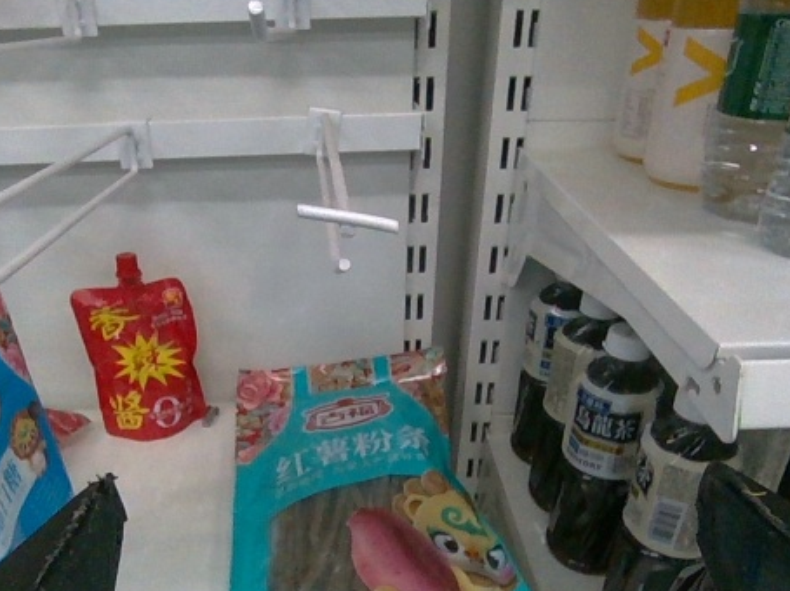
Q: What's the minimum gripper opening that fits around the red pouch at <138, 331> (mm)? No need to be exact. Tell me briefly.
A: Roughly 94 mm.
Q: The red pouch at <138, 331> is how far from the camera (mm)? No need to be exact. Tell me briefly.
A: Estimated at 601 mm.
